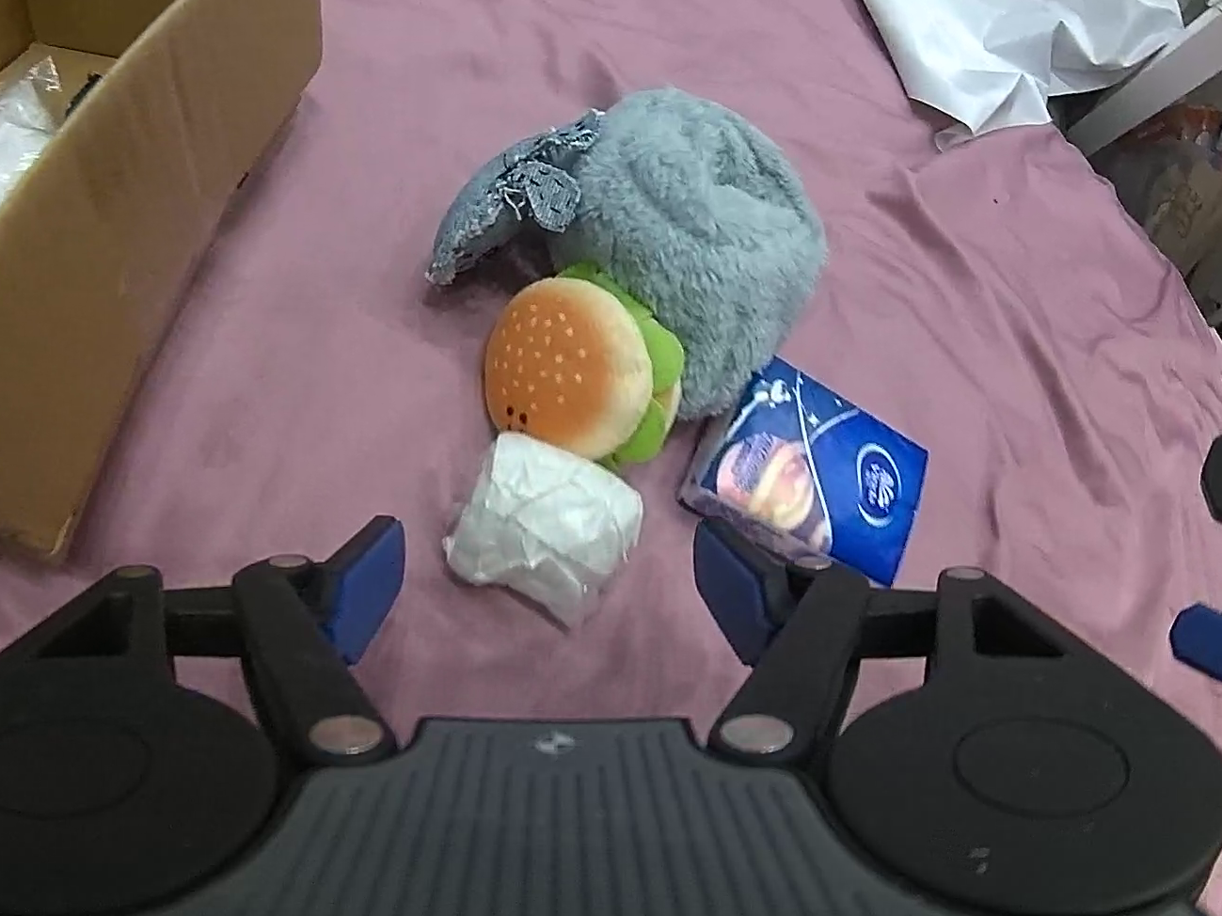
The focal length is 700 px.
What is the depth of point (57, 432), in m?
0.128
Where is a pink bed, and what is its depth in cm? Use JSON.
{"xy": [984, 300], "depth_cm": 27.9}
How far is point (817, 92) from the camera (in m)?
0.329
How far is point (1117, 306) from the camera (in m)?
0.323
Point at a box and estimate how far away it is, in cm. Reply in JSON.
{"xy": [119, 187], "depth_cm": 13.2}
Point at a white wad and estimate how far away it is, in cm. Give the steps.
Location: (544, 532)
Edges: (471, 492), (619, 568)
Span in the image = sqrt((619 - 471)^2 + (568 - 492)^2) = 166 px
Physical span: about 3.8 cm
Depth = focal length * physical span / span in the image = 700 * 3.8 / 166 = 16.0 cm
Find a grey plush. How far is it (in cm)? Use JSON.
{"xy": [702, 234], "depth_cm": 17.0}
